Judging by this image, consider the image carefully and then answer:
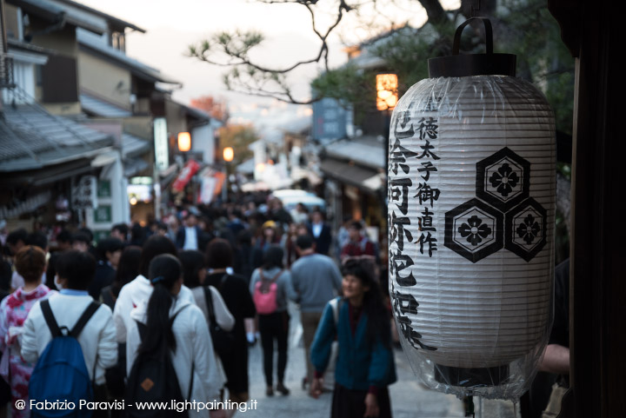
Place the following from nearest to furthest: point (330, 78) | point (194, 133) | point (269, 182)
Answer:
point (330, 78) < point (194, 133) < point (269, 182)

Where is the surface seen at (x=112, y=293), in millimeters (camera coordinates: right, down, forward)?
(-1843, 776, 6516)

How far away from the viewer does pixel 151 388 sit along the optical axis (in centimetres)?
491

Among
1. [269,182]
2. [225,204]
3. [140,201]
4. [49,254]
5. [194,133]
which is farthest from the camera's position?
[269,182]

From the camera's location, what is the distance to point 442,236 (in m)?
2.93

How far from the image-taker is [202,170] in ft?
134

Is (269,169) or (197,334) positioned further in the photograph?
(269,169)

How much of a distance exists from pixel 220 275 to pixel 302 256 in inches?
93.5

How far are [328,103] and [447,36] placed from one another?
20.1 meters

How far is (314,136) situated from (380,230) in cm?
481

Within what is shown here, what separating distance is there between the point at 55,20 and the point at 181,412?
54.7 ft

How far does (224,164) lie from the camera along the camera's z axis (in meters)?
51.3

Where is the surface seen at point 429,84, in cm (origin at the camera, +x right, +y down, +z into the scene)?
(51, -55, 311)

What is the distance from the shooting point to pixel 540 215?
117 inches

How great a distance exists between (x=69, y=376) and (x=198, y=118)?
35.8 metres

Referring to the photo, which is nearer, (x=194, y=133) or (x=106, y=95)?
(x=106, y=95)

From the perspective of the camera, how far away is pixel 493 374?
3053mm

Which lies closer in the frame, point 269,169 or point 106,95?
point 106,95

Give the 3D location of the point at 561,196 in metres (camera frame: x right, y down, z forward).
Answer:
(2.03, -0.10, 5.79)

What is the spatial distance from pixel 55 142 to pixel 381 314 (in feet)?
33.5

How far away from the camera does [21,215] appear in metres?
14.5

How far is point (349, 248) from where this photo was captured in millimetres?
13531

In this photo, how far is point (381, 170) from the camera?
20438 mm
